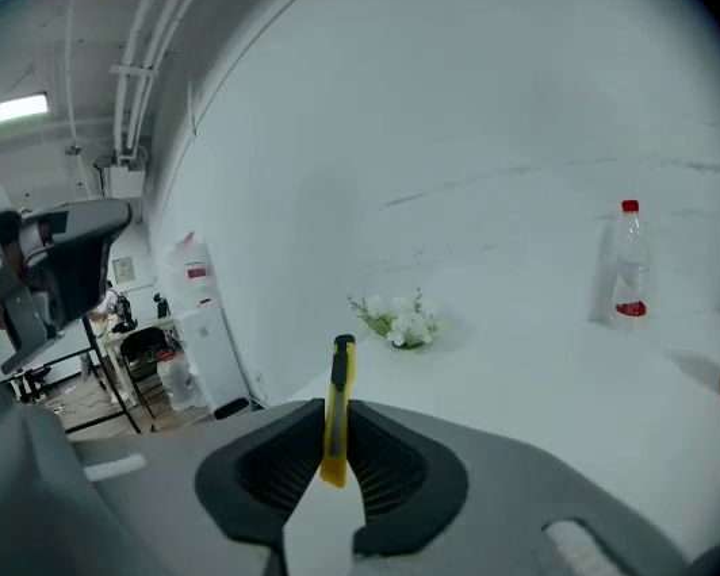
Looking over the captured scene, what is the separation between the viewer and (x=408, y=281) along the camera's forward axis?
496 millimetres

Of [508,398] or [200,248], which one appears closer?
[508,398]

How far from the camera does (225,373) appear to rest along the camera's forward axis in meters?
1.063

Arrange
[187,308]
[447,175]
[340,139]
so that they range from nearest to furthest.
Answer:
[447,175] → [340,139] → [187,308]

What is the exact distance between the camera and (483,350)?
325 mm

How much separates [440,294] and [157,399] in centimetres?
234.2

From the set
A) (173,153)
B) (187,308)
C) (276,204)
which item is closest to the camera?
(276,204)

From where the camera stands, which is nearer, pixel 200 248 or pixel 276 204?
pixel 276 204

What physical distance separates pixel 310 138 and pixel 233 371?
1328mm

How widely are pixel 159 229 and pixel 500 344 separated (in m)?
3.516

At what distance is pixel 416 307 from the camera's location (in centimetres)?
39.6

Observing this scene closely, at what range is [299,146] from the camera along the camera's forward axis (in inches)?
22.34

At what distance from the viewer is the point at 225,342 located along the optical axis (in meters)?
1.103

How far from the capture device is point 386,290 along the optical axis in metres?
0.531

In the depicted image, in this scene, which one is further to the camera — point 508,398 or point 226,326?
point 226,326

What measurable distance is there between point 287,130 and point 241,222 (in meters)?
0.447

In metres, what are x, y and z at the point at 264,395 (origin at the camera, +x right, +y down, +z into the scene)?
(-0.589, 0.674, 1.091)

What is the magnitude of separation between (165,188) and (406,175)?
251.5 cm

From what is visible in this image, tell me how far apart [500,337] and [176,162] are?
2.331m

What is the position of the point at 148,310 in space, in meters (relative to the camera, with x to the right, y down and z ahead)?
(-4.256, 0.378, 2.871)

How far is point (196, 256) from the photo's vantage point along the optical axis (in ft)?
3.418

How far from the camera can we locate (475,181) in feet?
1.224

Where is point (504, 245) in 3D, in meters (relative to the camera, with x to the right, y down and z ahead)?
(0.291, -0.088, 0.373)
